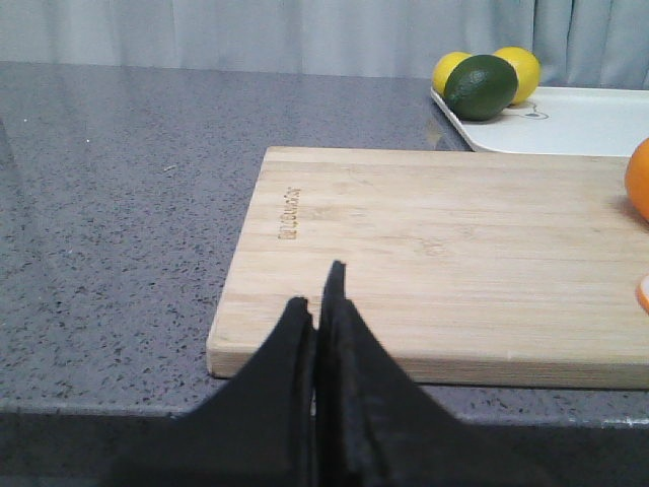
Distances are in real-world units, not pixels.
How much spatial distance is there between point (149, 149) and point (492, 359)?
347 mm

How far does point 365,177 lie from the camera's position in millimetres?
355

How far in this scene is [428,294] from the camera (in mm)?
229

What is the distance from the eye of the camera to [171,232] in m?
0.307

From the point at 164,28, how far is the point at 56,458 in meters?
0.663

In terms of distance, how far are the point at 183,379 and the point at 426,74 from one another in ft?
2.173

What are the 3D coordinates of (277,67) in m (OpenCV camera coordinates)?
(-0.073, -0.232, 0.754)

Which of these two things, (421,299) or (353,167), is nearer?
(421,299)

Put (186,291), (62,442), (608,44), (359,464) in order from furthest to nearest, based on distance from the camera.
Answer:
(608,44)
(186,291)
(62,442)
(359,464)

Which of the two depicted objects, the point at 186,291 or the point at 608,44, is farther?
the point at 608,44

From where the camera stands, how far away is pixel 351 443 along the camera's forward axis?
0.071 metres

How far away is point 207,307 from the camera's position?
0.242 metres

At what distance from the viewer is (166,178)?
38.4 cm

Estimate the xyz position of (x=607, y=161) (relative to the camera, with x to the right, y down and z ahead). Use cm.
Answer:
(22.5, -4.7, 39.9)

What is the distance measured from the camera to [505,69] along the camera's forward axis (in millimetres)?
516

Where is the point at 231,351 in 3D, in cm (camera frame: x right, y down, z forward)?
(-3.7, 5.1, 19.6)

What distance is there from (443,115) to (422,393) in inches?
20.80

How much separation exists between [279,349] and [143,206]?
0.272 metres

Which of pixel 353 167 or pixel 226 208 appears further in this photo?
pixel 353 167

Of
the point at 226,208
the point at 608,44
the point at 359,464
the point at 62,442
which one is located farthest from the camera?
the point at 608,44

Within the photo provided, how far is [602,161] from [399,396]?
390 mm

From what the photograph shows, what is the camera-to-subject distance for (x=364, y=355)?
0.091 meters

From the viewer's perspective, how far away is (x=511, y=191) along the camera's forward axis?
34.0 centimetres
